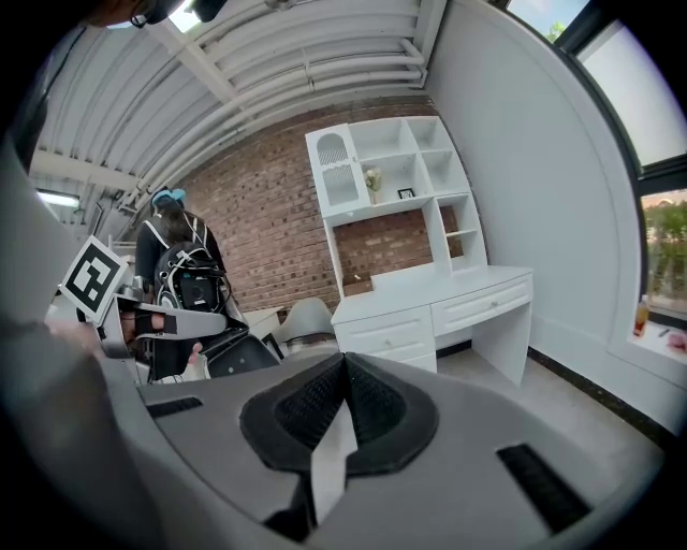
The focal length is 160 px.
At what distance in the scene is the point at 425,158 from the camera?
3.068ft

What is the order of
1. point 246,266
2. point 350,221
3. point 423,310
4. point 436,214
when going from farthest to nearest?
1. point 246,266
2. point 350,221
3. point 436,214
4. point 423,310

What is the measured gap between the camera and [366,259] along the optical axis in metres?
1.260

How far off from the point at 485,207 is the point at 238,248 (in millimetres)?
2092

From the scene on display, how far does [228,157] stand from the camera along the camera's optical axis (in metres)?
1.308

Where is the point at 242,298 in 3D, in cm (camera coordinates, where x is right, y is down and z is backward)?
(-98.9, 23.4, -139.8)

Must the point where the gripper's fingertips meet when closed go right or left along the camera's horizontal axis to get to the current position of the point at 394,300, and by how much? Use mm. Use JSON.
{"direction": "right", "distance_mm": 238}

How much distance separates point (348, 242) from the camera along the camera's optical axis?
126.3cm

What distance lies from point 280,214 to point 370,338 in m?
1.229

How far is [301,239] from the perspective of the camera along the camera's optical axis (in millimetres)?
1305

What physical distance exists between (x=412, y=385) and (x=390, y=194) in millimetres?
1301

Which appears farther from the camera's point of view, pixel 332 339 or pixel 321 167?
pixel 332 339

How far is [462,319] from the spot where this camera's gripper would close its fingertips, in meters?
0.702

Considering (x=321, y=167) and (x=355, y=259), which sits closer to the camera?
(x=321, y=167)

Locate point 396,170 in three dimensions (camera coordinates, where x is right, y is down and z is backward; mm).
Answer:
(389, -781, -1071)

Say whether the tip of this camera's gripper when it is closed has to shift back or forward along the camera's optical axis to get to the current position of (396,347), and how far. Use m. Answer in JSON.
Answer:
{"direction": "forward", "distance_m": 0.507}

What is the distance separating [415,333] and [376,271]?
2.323ft

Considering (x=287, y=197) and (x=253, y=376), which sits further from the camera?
(x=287, y=197)

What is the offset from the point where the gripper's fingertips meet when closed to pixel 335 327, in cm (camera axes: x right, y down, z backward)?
(-3.1, 16.0, -52.3)

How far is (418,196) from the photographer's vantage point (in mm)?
1060

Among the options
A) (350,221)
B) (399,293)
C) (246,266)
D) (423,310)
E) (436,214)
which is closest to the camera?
(423,310)

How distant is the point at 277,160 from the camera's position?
1271mm

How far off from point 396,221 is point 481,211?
67.1 centimetres

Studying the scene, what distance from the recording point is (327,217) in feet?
3.149

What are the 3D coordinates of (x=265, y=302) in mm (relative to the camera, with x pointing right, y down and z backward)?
(-719, 259, -1372)

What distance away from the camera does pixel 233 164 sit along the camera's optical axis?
4.295 feet

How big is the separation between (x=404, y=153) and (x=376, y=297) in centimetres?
94.7
